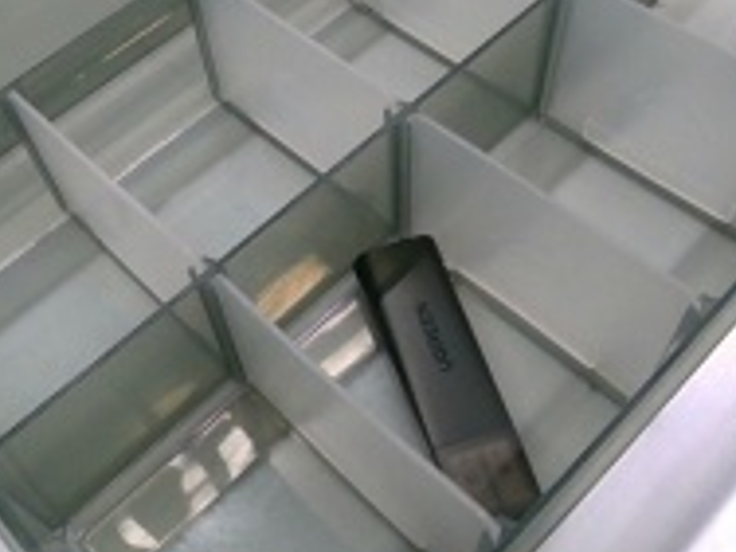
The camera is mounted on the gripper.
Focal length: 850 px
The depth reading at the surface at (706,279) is 7.3 inches.
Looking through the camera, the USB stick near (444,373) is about 6.5 inches away.
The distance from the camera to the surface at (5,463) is 5.1 inches.
